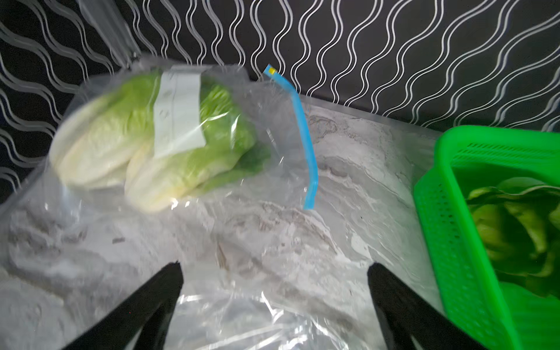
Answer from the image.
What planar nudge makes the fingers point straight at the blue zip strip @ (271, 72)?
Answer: left 0.009 m and up 0.067 m
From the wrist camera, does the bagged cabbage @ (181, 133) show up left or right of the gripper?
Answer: left
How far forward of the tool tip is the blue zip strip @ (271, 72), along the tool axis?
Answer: 0.375 m
